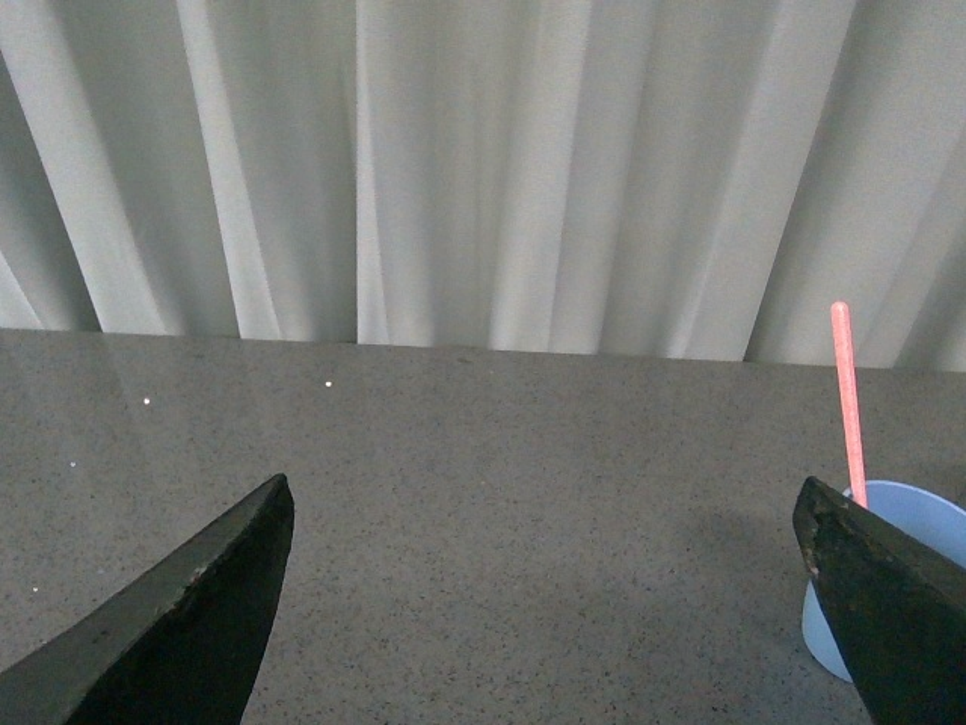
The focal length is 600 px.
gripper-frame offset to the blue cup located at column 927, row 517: Right by 24.6 centimetres, then down by 17.4 centimetres, then forward by 17.6 centimetres.
